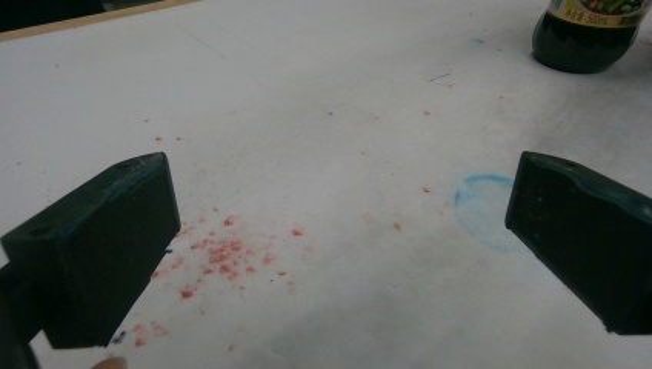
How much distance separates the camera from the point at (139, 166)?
about 7.4 cm
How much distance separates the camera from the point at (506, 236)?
about 14.6 cm
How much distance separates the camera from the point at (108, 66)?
about 26.4 cm
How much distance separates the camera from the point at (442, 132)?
about 20.1 cm
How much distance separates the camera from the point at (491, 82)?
about 24.8 cm
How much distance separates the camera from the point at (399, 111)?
about 21.8 cm
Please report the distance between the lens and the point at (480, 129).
about 20.4 cm
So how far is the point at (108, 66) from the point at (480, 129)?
about 28.3 cm
